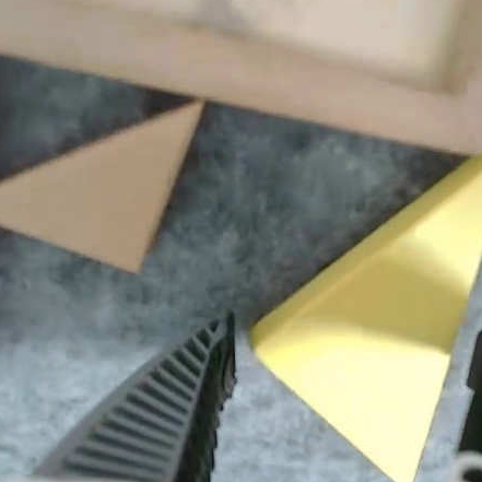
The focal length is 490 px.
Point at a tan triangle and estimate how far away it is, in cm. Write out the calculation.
Pixel: (86, 195)
Endpoints: (76, 149), (127, 270)
Size in the image = √((127 - 76)² + (270 - 149)²) = 131 px
Physical size ≈ 2.6 cm
Distance from the camera = focal length × physical size / size in the image = 490 × 2.6 / 131 = 9.7 cm
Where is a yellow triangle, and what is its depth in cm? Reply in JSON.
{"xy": [380, 320], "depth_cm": 12.4}
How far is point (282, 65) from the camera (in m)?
0.093
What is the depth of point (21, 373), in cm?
12.1
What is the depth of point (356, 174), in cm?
11.3
